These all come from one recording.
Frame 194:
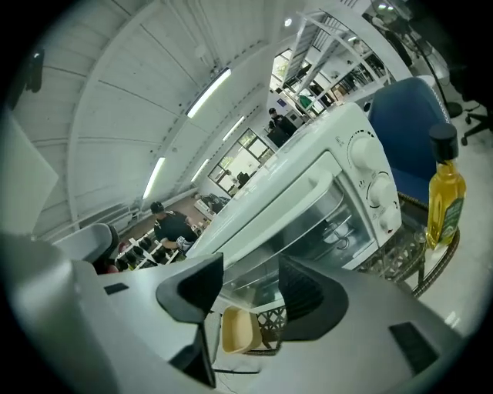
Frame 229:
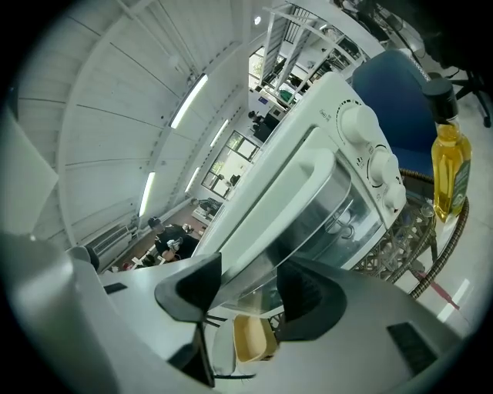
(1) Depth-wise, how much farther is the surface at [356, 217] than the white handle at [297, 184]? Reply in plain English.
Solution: Around 9 cm, I think.
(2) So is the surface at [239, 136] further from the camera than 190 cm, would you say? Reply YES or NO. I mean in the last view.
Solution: YES
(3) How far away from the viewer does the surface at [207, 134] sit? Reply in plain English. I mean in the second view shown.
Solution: Close to 382 cm.
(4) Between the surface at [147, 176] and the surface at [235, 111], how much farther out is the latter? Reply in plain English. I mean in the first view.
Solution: Close to 116 cm.
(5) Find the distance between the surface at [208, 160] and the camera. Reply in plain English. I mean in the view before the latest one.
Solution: Looks like 424 cm.
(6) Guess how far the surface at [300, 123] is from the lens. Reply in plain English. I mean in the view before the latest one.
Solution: Maybe 238 cm.
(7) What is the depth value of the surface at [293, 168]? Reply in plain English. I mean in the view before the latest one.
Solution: The camera is 11 cm from the surface at [293, 168].
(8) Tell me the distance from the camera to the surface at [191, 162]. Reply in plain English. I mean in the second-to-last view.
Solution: The surface at [191, 162] sits about 416 cm away.
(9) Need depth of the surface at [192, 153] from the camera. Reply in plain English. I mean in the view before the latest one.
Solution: 385 cm, roughly.
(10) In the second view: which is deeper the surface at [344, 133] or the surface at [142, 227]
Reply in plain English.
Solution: That would be the surface at [142, 227].
